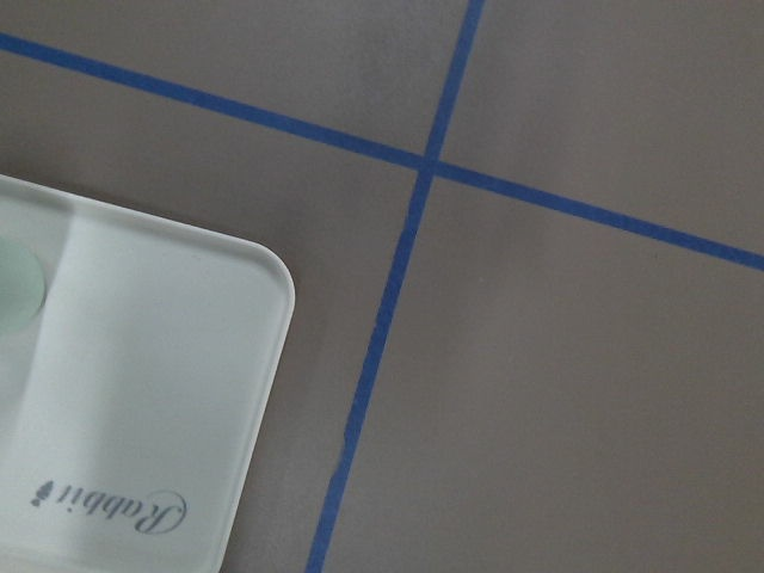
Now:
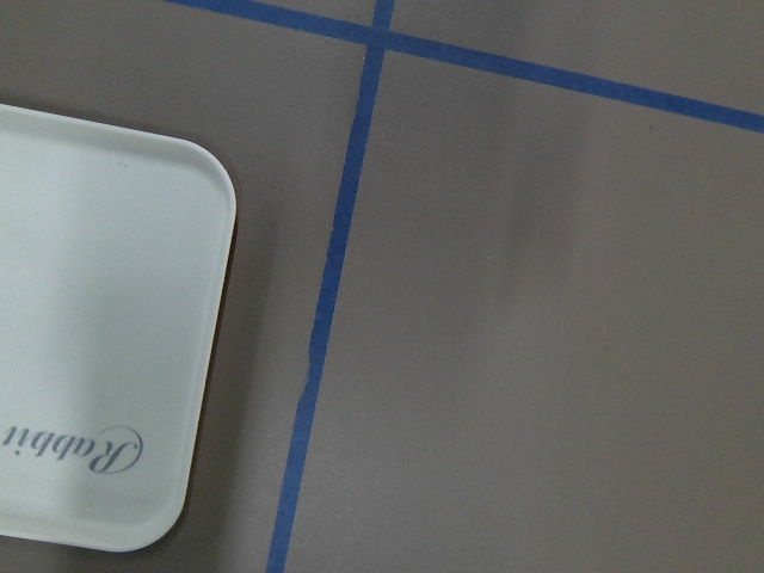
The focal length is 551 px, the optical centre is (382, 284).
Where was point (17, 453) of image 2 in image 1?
[69, 510]
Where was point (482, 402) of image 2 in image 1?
[494, 489]
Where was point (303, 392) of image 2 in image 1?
[336, 469]
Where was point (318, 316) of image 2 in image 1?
[355, 402]
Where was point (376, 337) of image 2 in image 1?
[405, 424]
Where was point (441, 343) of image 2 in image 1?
[461, 433]
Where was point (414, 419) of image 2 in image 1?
[433, 501]
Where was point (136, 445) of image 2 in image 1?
[180, 509]
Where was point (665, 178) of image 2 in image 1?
[662, 302]
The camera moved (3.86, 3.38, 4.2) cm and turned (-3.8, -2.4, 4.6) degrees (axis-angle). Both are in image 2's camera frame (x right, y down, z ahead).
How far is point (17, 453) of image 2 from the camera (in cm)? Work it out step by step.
Same point in image 1: (69, 510)
Lens distortion: small
Without the rotation = (69, 510) rotated by (3.8, 2.4, -4.6) degrees = (123, 486)
Parallax in x = 123 − 17 = 106 px
Pixels from centre = 123 − 382 = -259 px
Depth = (focal length × move right − pixels from centre × move ahead) / parallax = (551 × 3.86 − (-259) × 4.2) / 106 = (2126.86 − (-1087.8)) / 106 = 3214.66 / 106 = 30.3 cm
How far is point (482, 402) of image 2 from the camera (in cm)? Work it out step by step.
Same point in image 1: (494, 489)
Lens distortion: small
Without the rotation = (494, 489) rotated by (3.8, 2.4, -4.6) degrees = (530, 440)
Parallax in x = 530 − 482 = 48 px
Pixels from centre = 530 − 382 = 148 px
Depth = (focal length × move right − pixels from centre × move ahead) / parallax = (551 × 3.86 − 148 × 4.2) / 48 = (2126.86 − 621.6) / 48 = 1505.26 / 48 = 31.4 cm
